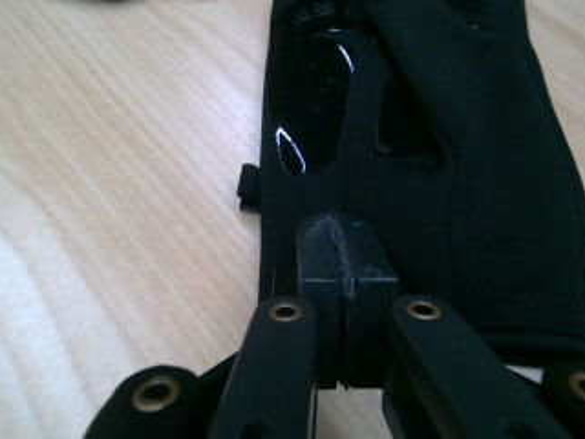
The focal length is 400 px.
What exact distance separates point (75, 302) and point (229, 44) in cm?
10.6

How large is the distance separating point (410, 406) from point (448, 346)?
0.014m

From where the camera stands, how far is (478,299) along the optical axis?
0.317 feet

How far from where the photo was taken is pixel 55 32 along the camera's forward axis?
154 mm

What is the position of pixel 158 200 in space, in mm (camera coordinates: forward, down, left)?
(126, -6, 42)

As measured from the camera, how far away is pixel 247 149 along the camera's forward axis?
0.426ft

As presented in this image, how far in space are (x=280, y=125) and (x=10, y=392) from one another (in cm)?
10.3

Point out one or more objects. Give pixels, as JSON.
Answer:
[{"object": "black glove", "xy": [457, 165]}]

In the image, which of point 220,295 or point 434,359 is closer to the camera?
point 434,359

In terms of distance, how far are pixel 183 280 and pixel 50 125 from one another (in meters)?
0.074

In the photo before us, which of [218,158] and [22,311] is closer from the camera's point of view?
[22,311]

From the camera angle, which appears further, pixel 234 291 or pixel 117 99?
pixel 117 99

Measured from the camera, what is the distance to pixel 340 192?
0.362 feet

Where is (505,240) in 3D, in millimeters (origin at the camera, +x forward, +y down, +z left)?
(103, 5, -56)

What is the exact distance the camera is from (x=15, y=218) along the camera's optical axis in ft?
0.399

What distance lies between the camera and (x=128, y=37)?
15.3 cm

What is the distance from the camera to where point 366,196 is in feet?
0.363

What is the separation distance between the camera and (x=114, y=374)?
0.343 ft
